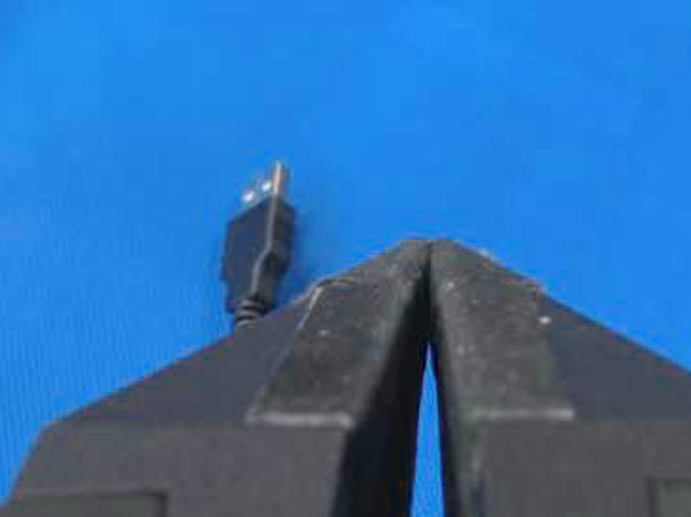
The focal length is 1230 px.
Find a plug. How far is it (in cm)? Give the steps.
Location: (259, 251)
Endpoints: (224, 241), (294, 249)
Apparent size = √((294 − 224)² + (249 − 241)²) = 70 px
Actual size ≈ 1.7 cm
Depth = focal length × actual size / apparent size = 1230 × 1.7 / 70 = 29.9 cm
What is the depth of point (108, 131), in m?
0.30
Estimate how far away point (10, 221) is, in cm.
28.1
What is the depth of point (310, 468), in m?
0.07
